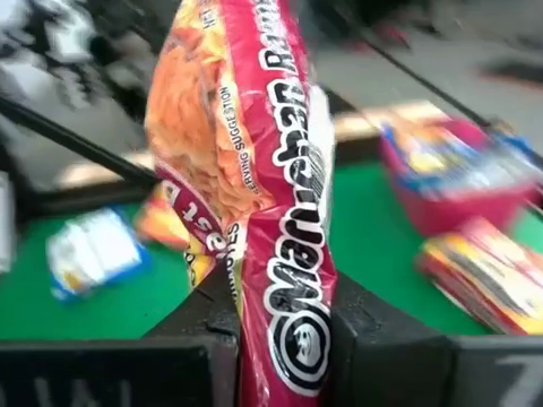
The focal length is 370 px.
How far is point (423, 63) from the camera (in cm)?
327.9
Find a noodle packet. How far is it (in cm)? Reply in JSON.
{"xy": [240, 133], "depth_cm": 8.2}
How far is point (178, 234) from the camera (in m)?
0.48
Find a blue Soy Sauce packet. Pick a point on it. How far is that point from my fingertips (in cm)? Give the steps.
Where the fingertips would meet: at (278, 263), depth ≈ 10.9 cm
Blue Soy Sauce packet: at (97, 254), depth ≈ 47.5 cm
Forward = object depth - fingertip depth = 47.5 - 10.9 = 36.6 cm
Right of the fingertips ≈ -19.7 cm
Down from the fingertips ≈ 5.2 cm
Distance = √(forward² + right² + down²) = √(36.6² + (-19.7)² + 5.2²) = 41.9 cm
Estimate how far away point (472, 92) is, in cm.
264.5
